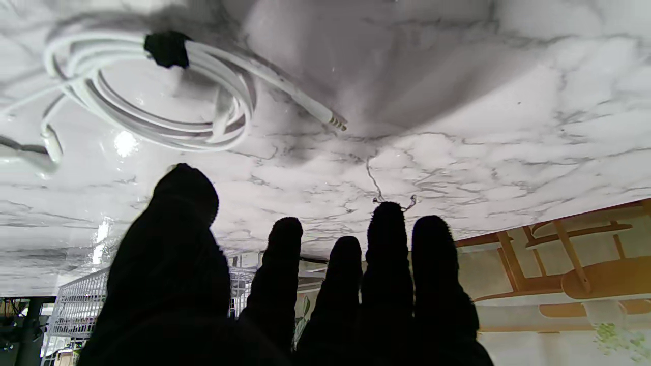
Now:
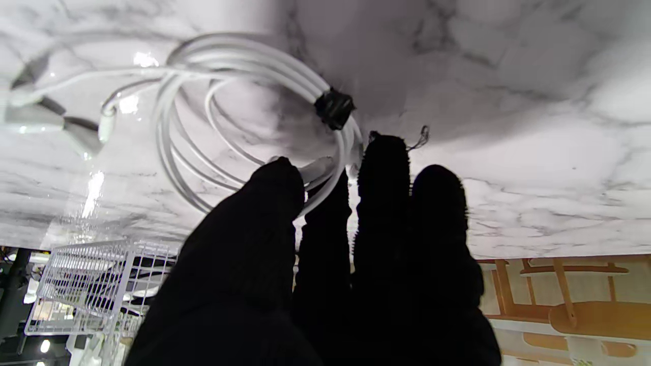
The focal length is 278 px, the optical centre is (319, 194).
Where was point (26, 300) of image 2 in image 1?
[43, 353]
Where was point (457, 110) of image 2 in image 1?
[383, 53]
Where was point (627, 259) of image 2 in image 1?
[627, 214]
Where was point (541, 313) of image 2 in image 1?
[554, 283]
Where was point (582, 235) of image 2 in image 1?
[565, 187]
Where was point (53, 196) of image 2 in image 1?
[47, 223]
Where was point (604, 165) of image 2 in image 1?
[546, 95]
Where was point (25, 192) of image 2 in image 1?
[20, 222]
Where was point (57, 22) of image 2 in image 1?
[9, 19]
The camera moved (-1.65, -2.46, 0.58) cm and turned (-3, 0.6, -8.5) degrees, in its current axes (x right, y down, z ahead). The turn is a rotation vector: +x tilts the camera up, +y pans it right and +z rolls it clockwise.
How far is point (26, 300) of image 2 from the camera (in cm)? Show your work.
Match in image 1: (43, 353)
Lens distortion: too large to triangulate
Depth ~ 103.5 cm
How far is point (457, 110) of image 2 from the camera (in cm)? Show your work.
Match in image 1: (383, 53)
Lens distortion: small
With the camera's turn undone = (383, 53) rotated by (3, -0.6, 8.5) degrees = (403, 46)
Disparity in y = 46 - 110 = -64 px
Pixels from centre = 46 - 194 = -148 px
Depth = (focal length * move down - pixels from centre * move ahead) / disparity = (278 * (-2.46) - (-148) * 0.58) / (-64) = (-683.88 - (-85.84)) / (-64) = -598.04 / (-64) = 9.3 cm
